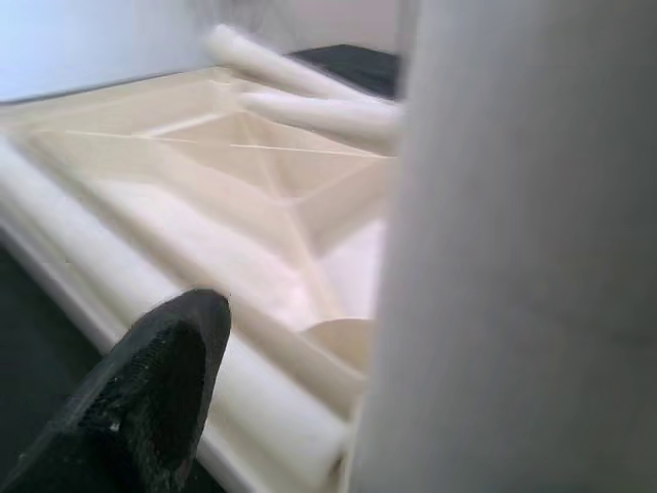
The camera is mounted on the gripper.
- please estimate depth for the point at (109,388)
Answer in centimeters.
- ~6.2 cm.
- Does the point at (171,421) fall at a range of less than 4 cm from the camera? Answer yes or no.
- No.
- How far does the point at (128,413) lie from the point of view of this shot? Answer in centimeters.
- ~6.1 cm.
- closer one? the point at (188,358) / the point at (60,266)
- The point at (188,358).
